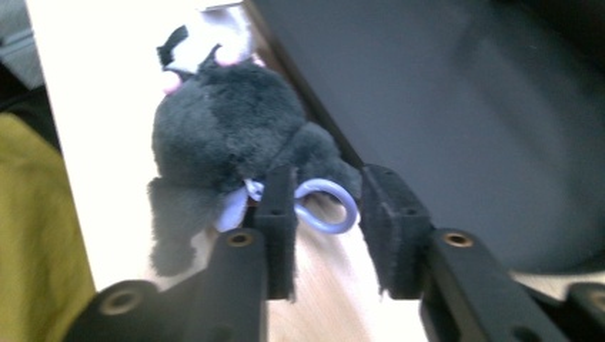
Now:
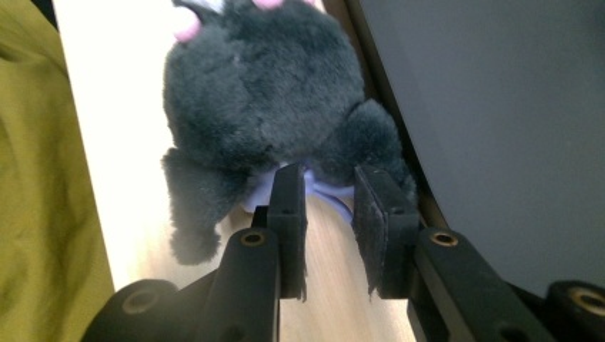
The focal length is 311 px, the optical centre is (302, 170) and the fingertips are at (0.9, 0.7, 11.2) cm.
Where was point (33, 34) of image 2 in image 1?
[17, 144]
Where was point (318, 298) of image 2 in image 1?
[307, 301]
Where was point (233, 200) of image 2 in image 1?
[206, 211]
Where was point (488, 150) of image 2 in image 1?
[413, 151]
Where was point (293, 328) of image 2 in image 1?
[282, 330]
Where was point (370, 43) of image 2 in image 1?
[309, 88]
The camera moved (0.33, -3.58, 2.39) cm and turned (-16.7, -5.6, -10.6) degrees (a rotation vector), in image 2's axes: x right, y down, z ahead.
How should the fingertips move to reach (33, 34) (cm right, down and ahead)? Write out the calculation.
In image 1: (17, 144)
Lens distortion: small
Corrected for the turn = (17, 144) rotated by (16.7, 5.6, 10.6) degrees = (64, 3)
Parallax in x = 64 - 33 = 31 px
Pixels from centre = 64 - 302 = -238 px
Depth = (focal length · move right - pixels from centre · move ahead) / parallax = (311 · 0.33 - (-238) · 2.39) / 31 = (102.63 - (-568.82)) / 31 = 671.45 / 31 = 21.7 cm
Right of the camera ≈ -18.9 cm
Down from the camera ≈ -9.6 cm
From the fingertips = (right, down, depth) - fingertips = (-18.9, -9.6, 21.7) - (0.9, 0.7, 11.2) = (-19.8, -10.3, 10.5) cm
Would closing now pinch that exact spot? no
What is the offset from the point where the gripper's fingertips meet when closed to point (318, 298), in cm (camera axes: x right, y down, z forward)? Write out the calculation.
In image 1: (307, 301)
Lens distortion: small
Corrected for the turn = (307, 301) rotated by (16.7, 5.6, 10.6) degrees = (322, 206)
Parallax in y = 206 - 298 = -92 px
Pixels from centre = 206 - 170 = 36 px
Depth = (focal length · move down - pixels from centre · move ahead) / parallax = (311 · (-3.58) - 36 · 2.39) / (-92) = (-1113.38 - 86.04) / (-92) = -1199.42 / (-92) = 13.0 cm
Right of the camera = (x - centre x) · depth / focal length = (318 - 302) · 13.0 / 311 = 0.7 cm
Down from the camera = (y - centre y) · depth / focal length = (298 - 170) · 13.0 / 311 = 5.4 cm
From the fingertips = (right, down, depth) - fingertips = (0.7, 5.4, 13.0) - (0.9, 0.7, 11.2) = (-0.2, 4.7, 1.8) cm
Would closing now pinch that exact spot? no
